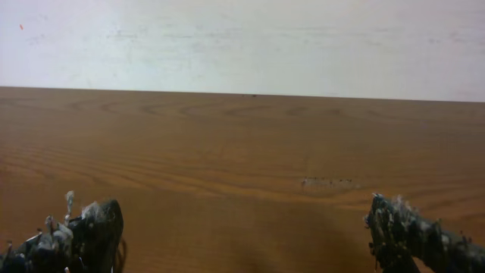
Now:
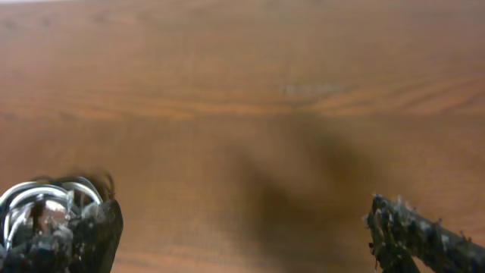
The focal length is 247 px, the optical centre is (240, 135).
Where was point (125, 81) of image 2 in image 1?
[158, 158]
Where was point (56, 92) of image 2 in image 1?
[96, 160]
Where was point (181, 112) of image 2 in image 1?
[204, 190]
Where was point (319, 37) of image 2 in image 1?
[334, 141]
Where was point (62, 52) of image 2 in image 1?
[110, 130]
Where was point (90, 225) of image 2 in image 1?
on the gripper
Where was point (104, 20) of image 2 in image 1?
[151, 110]
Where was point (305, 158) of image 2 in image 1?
[324, 248]
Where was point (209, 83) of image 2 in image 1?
[233, 168]
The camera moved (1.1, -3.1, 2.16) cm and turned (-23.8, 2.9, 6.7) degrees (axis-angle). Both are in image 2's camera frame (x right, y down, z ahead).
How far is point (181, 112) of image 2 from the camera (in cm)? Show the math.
Same point in image 1: (204, 190)
Lens distortion: small
Without the rotation = (204, 190) rotated by (23.8, -2.9, -6.7) degrees = (192, 91)
Disparity in y = 91 − 112 = -21 px
Pixels from centre = 91 − 135 = -44 px
Depth = (focal length × move down − pixels from centre × move ahead) / disparity = (247 × (-3.1) − (-44) × 2.16) / (-21) = (-765.7 − (-95.04)) / (-21) = -670.66 / (-21) = 31.9 cm
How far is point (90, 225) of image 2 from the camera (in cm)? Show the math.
Same point in image 1: it moves with the camera, so can't triangulate
Depth ≈ 7.5 cm
